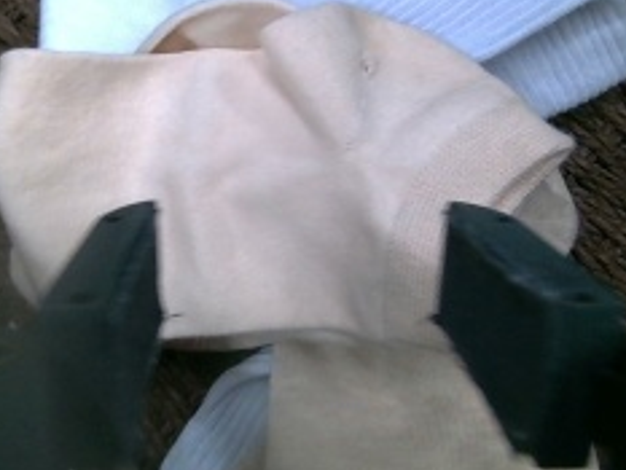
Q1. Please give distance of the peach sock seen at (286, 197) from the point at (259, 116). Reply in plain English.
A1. Roughly 24 mm.

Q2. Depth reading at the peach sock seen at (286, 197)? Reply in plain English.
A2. Roughly 157 mm from the viewpoint.

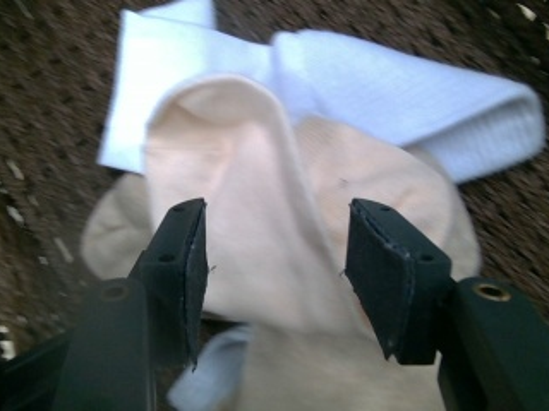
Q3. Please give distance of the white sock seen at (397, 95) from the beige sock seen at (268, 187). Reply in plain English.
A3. Roughly 65 mm.

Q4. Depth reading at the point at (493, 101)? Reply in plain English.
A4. Roughly 147 mm from the viewpoint.

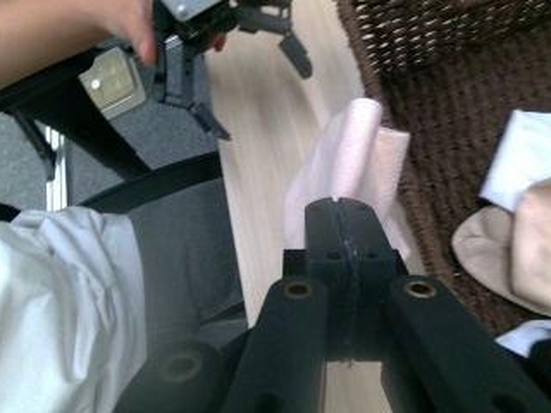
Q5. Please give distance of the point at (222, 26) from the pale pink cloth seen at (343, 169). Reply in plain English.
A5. Roughly 238 mm.

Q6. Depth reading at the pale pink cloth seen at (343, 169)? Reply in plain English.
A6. Roughly 137 mm from the viewpoint.

